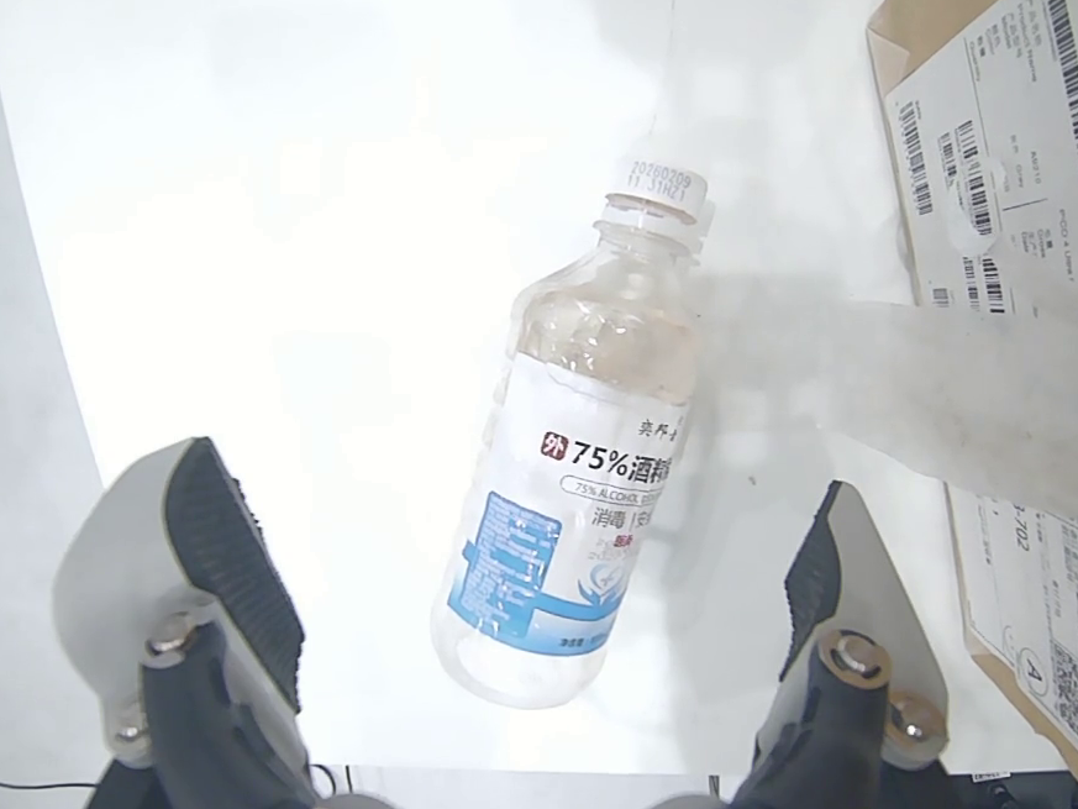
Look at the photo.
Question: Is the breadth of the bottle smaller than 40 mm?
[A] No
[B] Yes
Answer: [A]

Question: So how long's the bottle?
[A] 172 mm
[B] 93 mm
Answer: [A]

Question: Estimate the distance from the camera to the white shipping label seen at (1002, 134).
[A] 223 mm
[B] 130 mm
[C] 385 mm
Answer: [B]

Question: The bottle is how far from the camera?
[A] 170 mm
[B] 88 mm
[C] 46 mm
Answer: [A]

